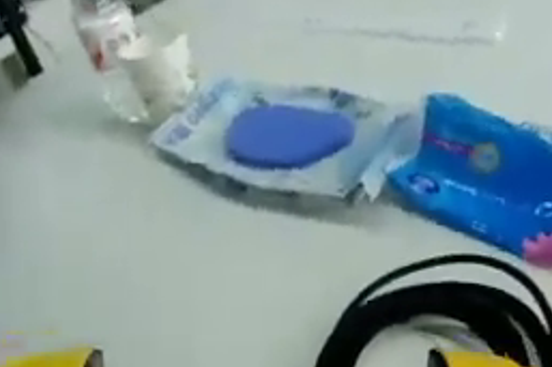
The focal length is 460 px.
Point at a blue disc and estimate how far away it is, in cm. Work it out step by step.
Position in the image: (288, 136)
Edge pixels: (226, 136), (353, 136)
Apparent span = 353 - 226 = 127 px
True span: about 10.1 cm
Distance from the camera = focal length * true span / apparent span = 460 * 10.1 / 127 = 36.6 cm
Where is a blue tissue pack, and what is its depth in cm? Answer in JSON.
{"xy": [503, 179], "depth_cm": 23.6}
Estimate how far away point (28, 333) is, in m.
0.256
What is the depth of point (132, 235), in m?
0.316
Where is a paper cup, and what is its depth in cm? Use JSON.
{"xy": [160, 71], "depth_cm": 39.3}
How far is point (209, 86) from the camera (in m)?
0.420
